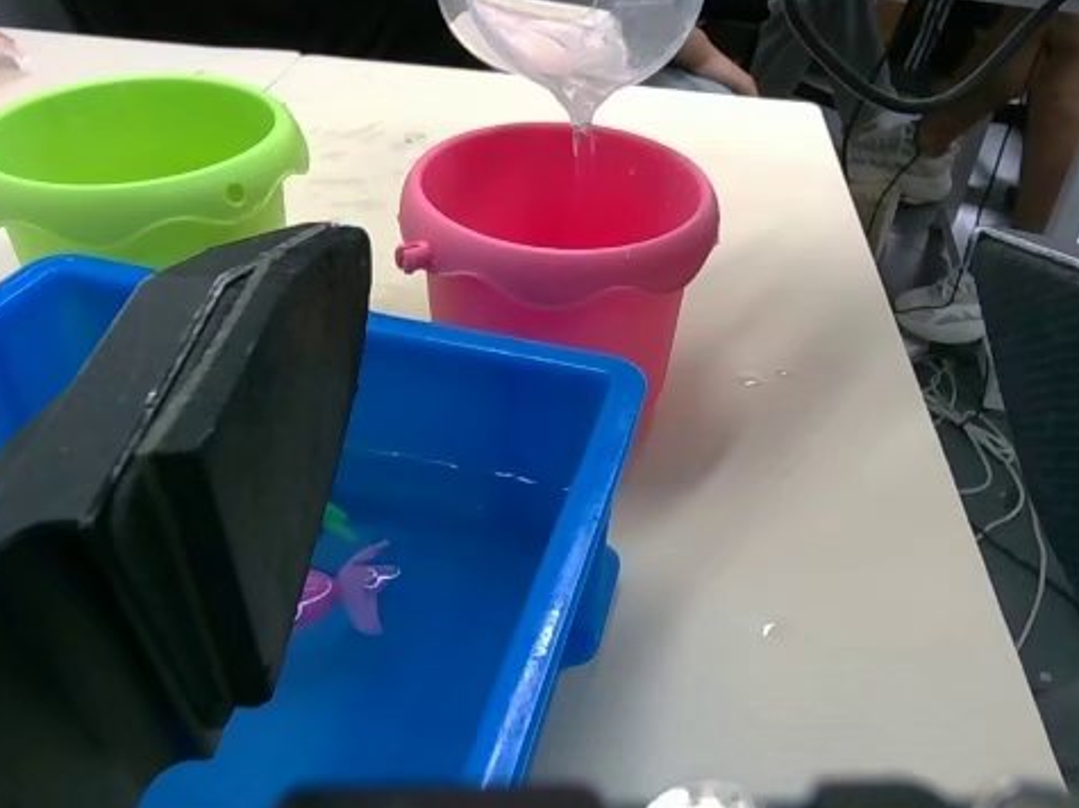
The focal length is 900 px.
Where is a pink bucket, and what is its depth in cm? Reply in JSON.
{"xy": [514, 212], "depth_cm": 36.5}
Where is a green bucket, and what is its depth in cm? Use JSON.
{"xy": [171, 141], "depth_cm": 38.0}
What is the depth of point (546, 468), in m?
0.262
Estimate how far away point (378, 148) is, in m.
0.559
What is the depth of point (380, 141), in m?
0.570
